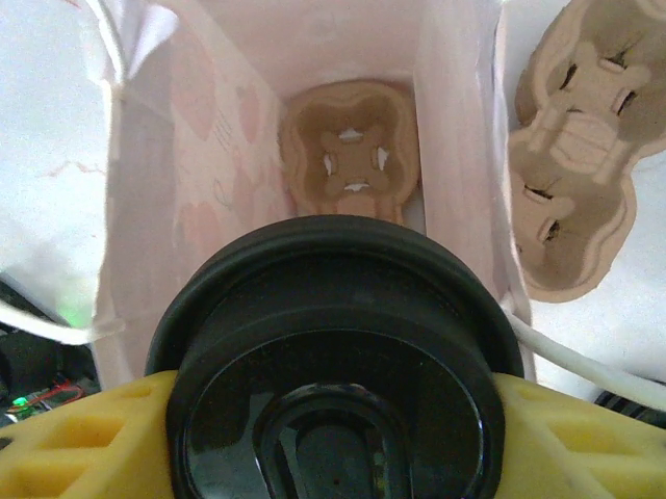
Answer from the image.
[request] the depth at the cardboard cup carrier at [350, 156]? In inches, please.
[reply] Approximately 14.0 inches.
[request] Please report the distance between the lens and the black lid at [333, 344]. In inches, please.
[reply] Depth: 2.8 inches.
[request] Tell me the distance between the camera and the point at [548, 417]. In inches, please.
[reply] About 2.8 inches.
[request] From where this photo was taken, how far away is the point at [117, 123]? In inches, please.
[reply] 4.9 inches, roughly.
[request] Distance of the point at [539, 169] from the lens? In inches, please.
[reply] The camera is 11.4 inches from the point at [539, 169].
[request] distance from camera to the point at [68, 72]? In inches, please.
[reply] I'd estimate 16.1 inches.
